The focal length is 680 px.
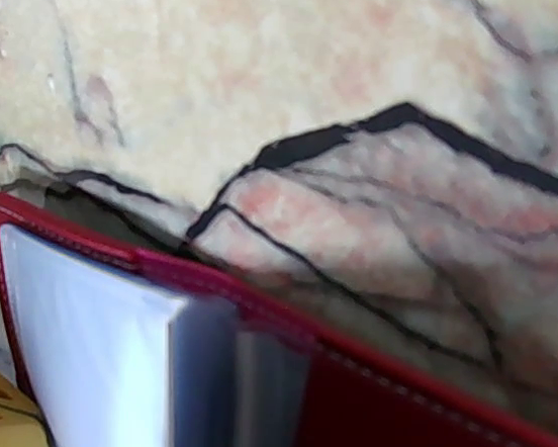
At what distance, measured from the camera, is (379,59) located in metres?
0.090

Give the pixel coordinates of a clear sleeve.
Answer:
[92,388]

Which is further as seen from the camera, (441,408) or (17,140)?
(17,140)

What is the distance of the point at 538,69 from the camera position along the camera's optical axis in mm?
75

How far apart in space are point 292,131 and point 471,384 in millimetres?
45

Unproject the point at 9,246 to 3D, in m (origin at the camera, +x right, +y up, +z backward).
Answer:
(-0.062, -0.005, -0.149)

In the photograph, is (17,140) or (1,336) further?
(1,336)

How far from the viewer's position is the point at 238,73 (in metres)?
0.108

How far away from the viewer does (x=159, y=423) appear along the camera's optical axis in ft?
0.389

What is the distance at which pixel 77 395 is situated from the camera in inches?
5.49

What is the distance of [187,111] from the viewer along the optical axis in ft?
0.386

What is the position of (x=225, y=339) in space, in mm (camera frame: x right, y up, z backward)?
(-9, -19, -113)

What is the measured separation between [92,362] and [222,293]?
37 millimetres

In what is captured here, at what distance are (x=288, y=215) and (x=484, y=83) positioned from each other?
39 mm

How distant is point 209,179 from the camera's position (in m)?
0.116

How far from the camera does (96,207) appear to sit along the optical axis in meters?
0.141

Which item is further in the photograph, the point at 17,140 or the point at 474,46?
the point at 17,140

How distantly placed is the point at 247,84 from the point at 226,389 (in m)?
0.051
